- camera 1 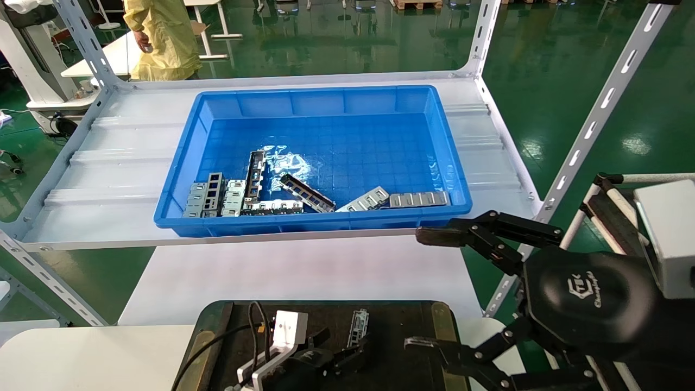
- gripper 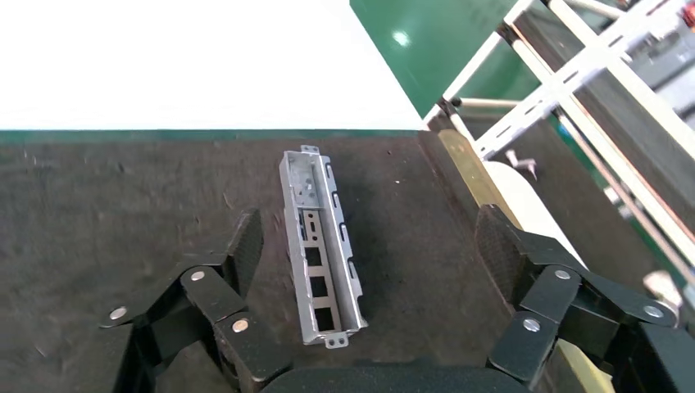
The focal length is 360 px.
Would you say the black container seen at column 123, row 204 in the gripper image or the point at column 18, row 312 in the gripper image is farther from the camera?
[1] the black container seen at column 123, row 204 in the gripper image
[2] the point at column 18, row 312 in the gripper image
1
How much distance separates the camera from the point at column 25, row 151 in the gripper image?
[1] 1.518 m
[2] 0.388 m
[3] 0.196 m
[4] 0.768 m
3
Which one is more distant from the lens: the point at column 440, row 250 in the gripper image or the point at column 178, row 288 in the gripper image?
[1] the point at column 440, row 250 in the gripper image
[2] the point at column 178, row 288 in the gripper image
1
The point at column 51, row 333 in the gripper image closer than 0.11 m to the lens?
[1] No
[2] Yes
1
